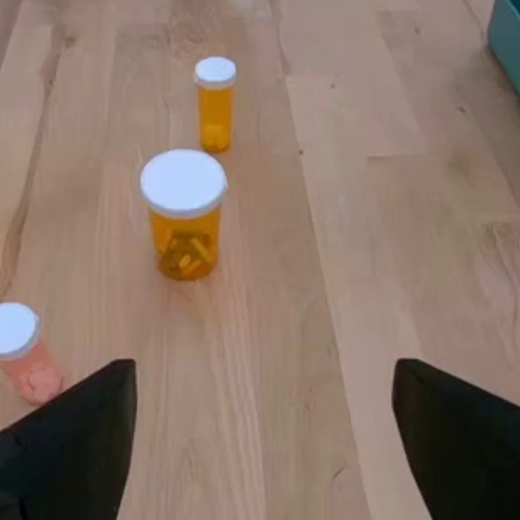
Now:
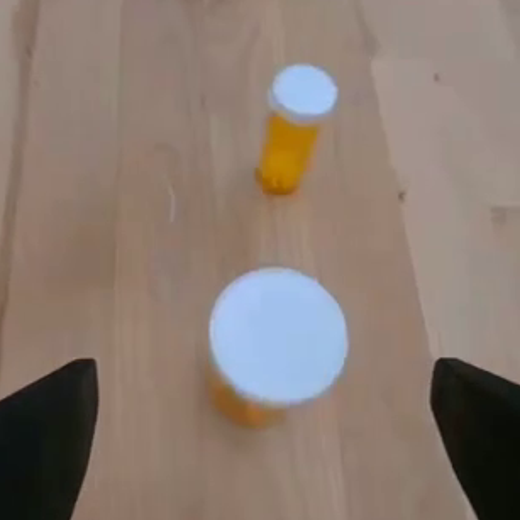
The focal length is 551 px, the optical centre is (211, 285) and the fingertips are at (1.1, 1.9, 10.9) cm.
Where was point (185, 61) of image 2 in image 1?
[155, 83]
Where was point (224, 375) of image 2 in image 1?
[148, 200]
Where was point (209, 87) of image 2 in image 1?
[171, 96]
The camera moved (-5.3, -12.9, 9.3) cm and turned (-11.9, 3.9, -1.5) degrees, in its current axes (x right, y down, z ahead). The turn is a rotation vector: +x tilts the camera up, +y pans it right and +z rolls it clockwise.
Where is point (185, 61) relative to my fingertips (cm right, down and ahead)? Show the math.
Same point in image 1: (155, 83)
Lens distortion: small
With the camera's turn undone = (155, 83) rotated by (11.9, -3.9, 1.5) degrees = (116, -65)
Disparity in y = -65 - 61 = -126 px
Pixels from centre = -65 - 285 = -350 px
Depth = (focal length * move down - pixels from centre * move ahead) / disparity = (551 * (-12.9) - (-350) * 9.3) / (-126) = (-7107.9 - (-3255)) / (-126) = -3852.9 / (-126) = 30.6 cm
Right of the camera = (x - centre x) * depth / focal length = (185 - 211) * 30.6 / 551 = -1.4 cm
Down from the camera = (y - centre y) * depth / focal length = (61 - 285) * 30.6 / 551 = -12.4 cm
From the fingertips = (right, down, depth) - fingertips = (-1.4, -12.4, 30.6) - (1.1, 1.9, 10.9) = (-2.5, -14.3, 19.7) cm
Between the fingers? no
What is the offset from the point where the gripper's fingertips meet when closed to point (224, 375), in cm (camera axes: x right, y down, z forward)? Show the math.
Same point in image 1: (148, 200)
Lens distortion: small
With the camera's turn undone = (148, 200) rotated by (11.9, -3.9, 1.5) degrees = (109, 73)
Disparity in y = 73 - 375 = -302 px
Pixels from centre = 73 - 285 = -212 px
Depth = (focal length * move down - pixels from centre * move ahead) / disparity = (551 * (-12.9) - (-212) * 9.3) / (-302) = (-7107.9 - (-1971.6)) / (-302) = -5136.3 / (-302) = 17.0 cm
Right of the camera = (x - centre x) * depth / focal length = (224 - 211) * 17.0 / 551 = 0.4 cm
Down from the camera = (y - centre y) * depth / focal length = (375 - 285) * 17.0 / 551 = 2.8 cm
From the fingertips = (right, down, depth) - fingertips = (0.4, 2.8, 17.0) - (1.1, 1.9, 10.9) = (-0.7, 0.9, 6.1) cm
Between the fingers? no
